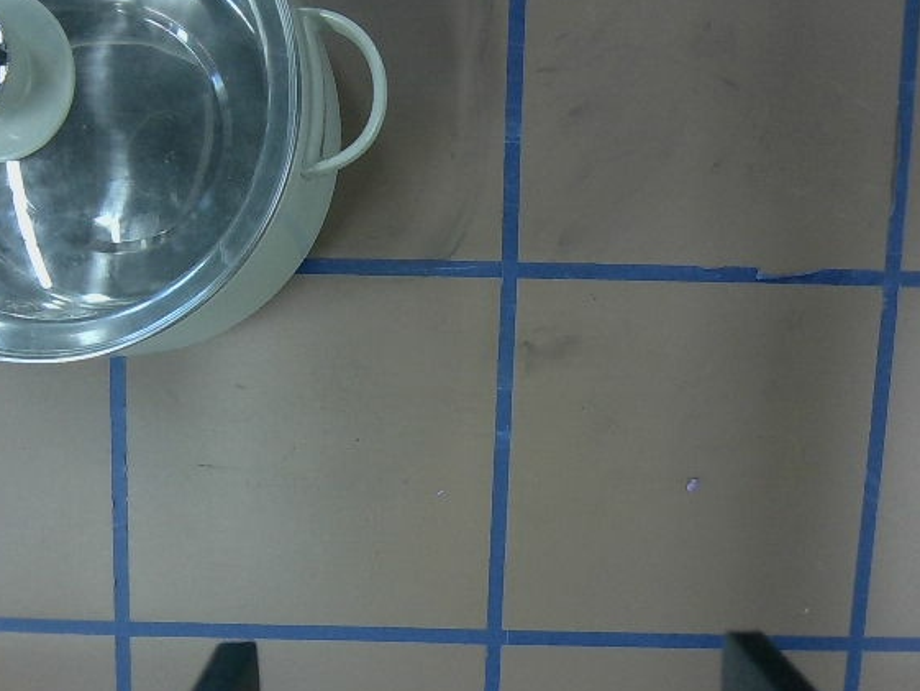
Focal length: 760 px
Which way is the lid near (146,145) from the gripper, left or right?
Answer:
Left, that's it.
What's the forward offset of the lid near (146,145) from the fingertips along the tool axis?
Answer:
Roughly 22.8 centimeters.
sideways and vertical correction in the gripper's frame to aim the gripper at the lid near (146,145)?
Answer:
It's 15.1 centimeters to the left and 15.0 centimeters up.
